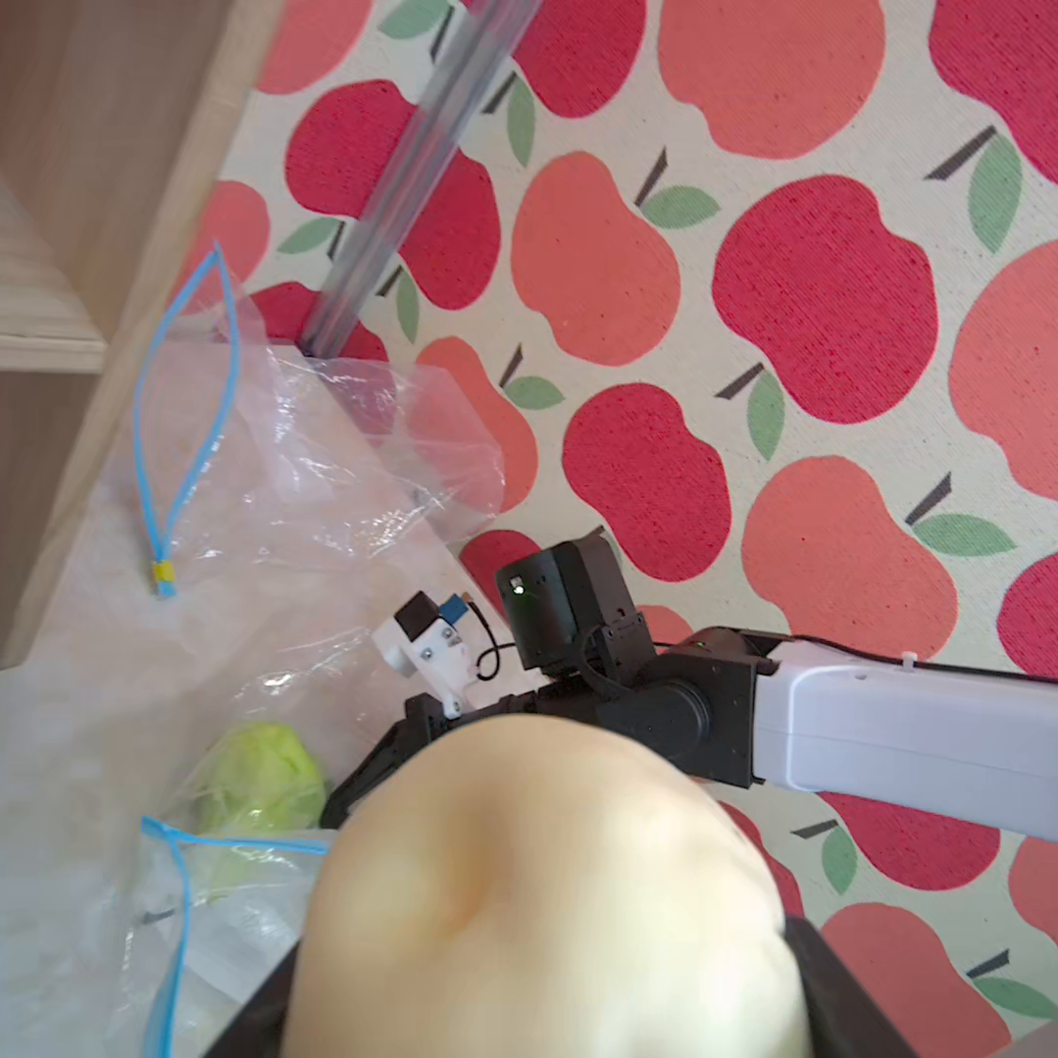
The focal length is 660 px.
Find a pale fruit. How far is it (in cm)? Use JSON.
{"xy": [608, 1023], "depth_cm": 6.3}
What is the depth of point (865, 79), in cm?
47.7
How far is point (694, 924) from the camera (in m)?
0.07
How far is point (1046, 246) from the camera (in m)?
0.45
